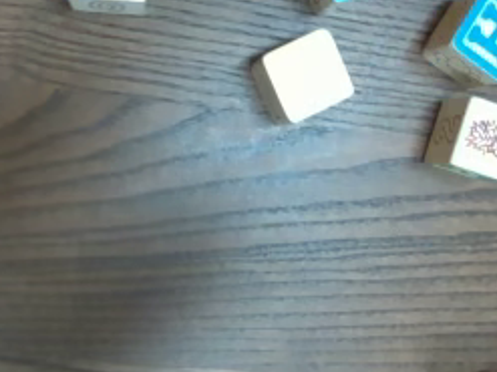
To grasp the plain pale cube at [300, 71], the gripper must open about 36 mm.
